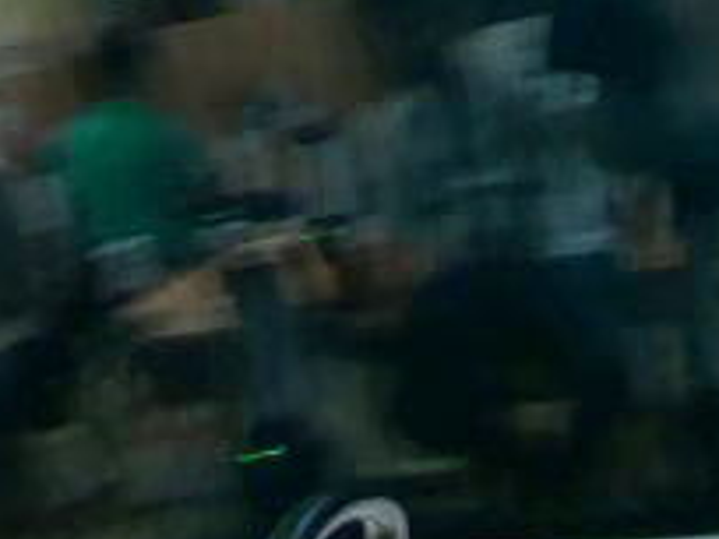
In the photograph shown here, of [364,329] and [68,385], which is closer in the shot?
[68,385]

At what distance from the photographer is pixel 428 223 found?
1.079m

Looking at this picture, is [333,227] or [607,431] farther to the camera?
[333,227]

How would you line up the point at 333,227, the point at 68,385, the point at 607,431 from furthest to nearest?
the point at 333,227
the point at 607,431
the point at 68,385

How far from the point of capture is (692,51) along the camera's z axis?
1035 mm

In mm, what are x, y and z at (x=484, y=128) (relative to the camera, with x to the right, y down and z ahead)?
(110, -126, 1064)

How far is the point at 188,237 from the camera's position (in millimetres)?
1052

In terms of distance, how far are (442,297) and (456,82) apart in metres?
0.211

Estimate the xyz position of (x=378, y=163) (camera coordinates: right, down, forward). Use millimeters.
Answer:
(15, -98, 1088)

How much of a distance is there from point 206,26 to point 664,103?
1.484 ft

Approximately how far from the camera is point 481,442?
0.993 m

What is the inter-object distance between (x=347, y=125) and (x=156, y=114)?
8.55 inches

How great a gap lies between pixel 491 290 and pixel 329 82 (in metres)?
0.286

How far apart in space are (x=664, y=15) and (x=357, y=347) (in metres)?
0.394

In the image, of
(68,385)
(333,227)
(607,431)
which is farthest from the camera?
(333,227)

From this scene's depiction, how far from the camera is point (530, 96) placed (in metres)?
1.056

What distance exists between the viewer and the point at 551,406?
98.7 cm

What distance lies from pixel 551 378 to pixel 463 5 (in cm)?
36.1

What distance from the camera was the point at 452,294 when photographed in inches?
39.35

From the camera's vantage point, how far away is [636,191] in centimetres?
103.3

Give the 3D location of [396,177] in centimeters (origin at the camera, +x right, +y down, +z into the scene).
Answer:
(3.2, -8.4, 108.5)

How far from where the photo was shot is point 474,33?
1.095 metres
